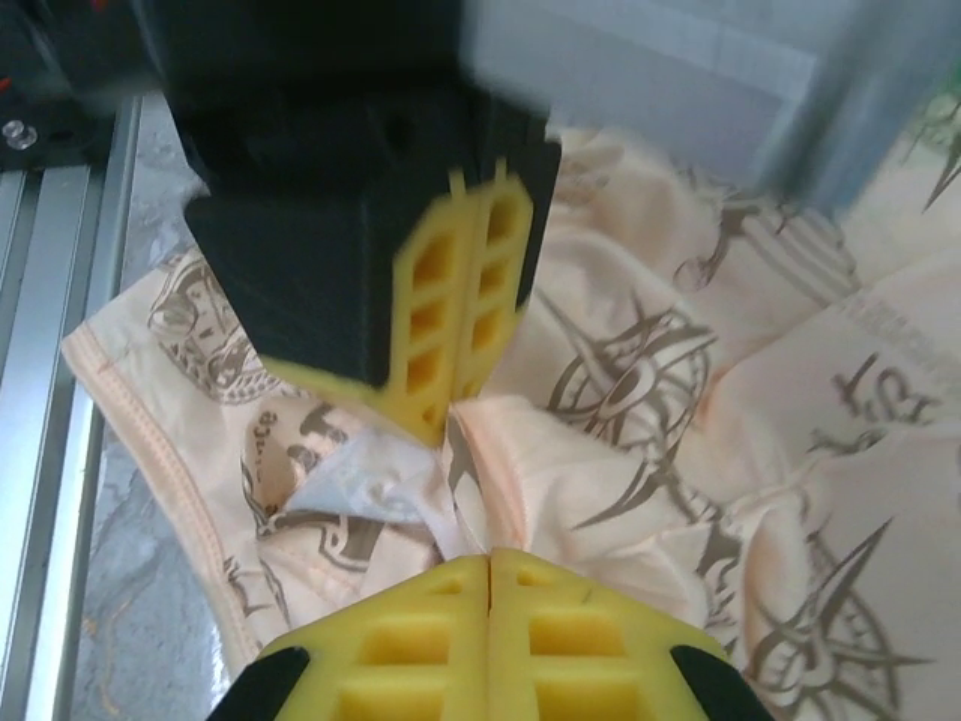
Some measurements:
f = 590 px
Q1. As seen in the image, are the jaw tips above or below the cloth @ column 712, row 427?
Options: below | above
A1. below

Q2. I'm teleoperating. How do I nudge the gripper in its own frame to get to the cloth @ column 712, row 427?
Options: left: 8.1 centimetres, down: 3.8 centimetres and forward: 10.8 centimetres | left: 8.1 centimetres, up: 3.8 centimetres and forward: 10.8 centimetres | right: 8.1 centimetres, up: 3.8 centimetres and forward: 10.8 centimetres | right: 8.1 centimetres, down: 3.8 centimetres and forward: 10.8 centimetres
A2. right: 8.1 centimetres, down: 3.8 centimetres and forward: 10.8 centimetres

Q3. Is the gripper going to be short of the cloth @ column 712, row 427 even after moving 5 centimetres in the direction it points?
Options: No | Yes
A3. Yes

